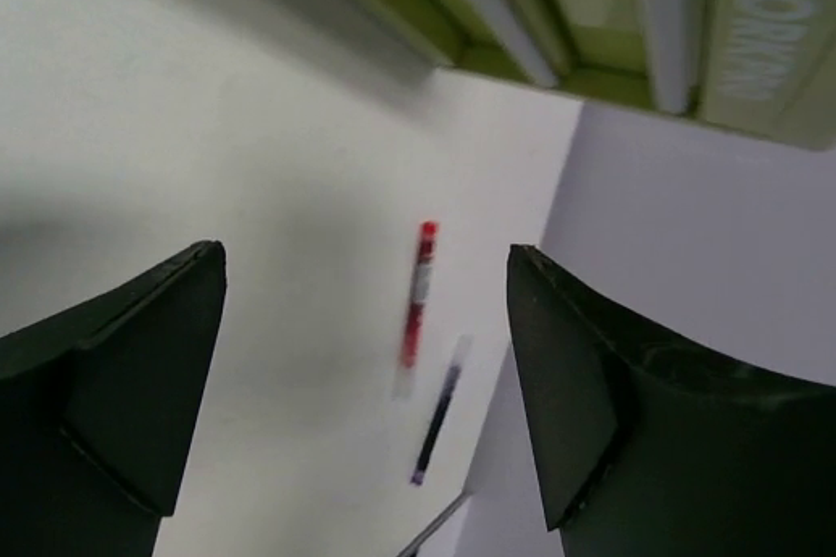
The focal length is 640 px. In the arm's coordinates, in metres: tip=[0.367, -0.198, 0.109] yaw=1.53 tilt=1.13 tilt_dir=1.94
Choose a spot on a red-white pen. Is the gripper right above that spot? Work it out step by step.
Red-white pen: at (426, 236)
Going straight down, the gripper lands at: (90, 170)
Error right in the image ~ 0.223 m
Error up in the image ~ -0.154 m
Image right, in the arm's axes = (cos(yaw), sin(yaw)) = (cos(1.53), sin(1.53)) = (0.041, 0.999)
Image up, in the arm's axes = (-sin(yaw), cos(yaw)) = (-0.999, 0.041)
Move = error right * image right + error up * image up = 0.223 * (0.041, 0.999) + (-0.154) * (-0.999, 0.041) = (0.163, 0.216) m
Target = tip + move = (0.367, -0.198) + (0.163, 0.216) = (0.530, 0.018) m
Distance to move = sqrt(0.163**2 + 0.216**2) = 0.271 m
Lined up (within 0.02 m)? 0.271 >= 0.02, so no
